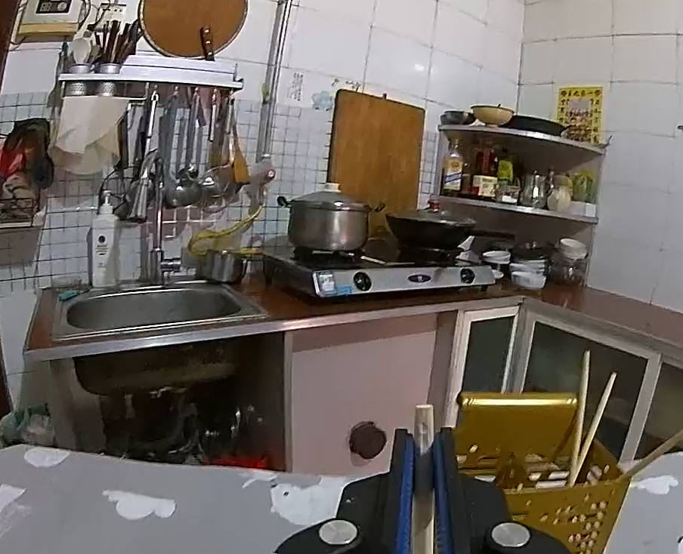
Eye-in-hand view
[INFO] the surface at <383, 244> depth from viewpoint: 1.8 meters
[INFO] dist the surface at <659, 435> to the surface at <581, 315>: 0.5 meters
[INFO] the surface at <332, 234> depth from viewpoint: 1.4 meters
